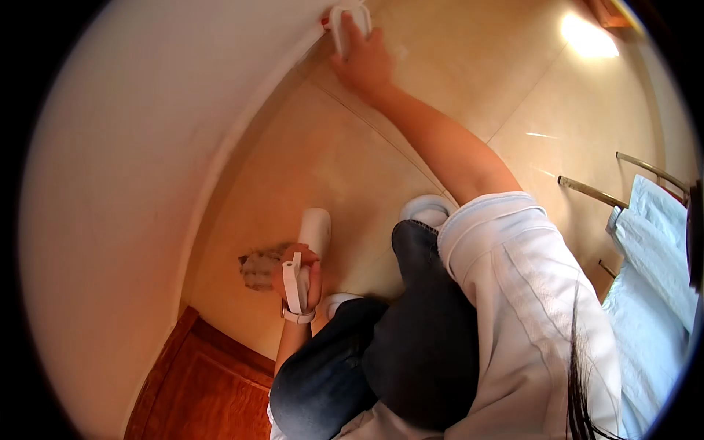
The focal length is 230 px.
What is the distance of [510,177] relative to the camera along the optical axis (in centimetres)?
19.1

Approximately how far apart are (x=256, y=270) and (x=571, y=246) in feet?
3.02

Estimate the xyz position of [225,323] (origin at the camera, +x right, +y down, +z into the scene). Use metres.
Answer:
(-0.453, 0.294, 0.600)

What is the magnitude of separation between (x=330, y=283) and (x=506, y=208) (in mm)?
451

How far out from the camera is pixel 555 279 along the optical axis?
0.361 ft

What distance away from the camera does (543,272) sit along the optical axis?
0.12m

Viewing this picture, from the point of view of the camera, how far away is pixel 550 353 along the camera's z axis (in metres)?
0.08

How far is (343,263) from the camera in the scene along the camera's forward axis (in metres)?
0.52

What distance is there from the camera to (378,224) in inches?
19.24

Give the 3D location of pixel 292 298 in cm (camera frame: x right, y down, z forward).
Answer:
(-8.6, 7.8, 25.9)

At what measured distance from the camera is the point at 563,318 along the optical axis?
8.8cm

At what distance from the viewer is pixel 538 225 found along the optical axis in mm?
143

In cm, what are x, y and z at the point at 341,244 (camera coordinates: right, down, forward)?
(-4.7, 2.2, 50.1)

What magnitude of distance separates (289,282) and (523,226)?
24.6cm

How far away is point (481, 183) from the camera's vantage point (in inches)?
7.98

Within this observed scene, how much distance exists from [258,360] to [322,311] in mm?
378
